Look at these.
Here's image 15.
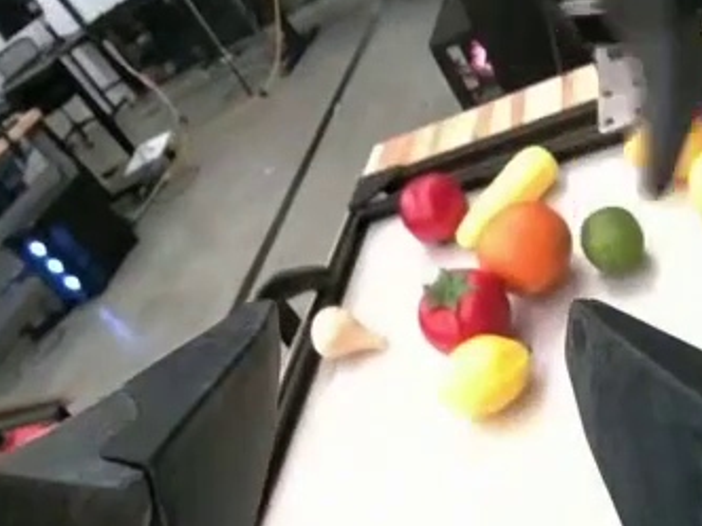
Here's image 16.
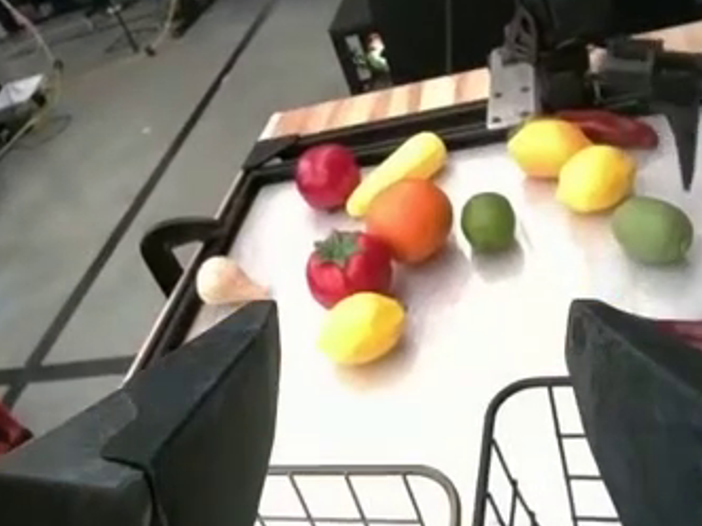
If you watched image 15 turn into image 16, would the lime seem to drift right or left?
left
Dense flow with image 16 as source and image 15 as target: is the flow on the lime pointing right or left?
right
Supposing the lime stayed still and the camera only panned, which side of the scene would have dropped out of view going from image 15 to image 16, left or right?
left
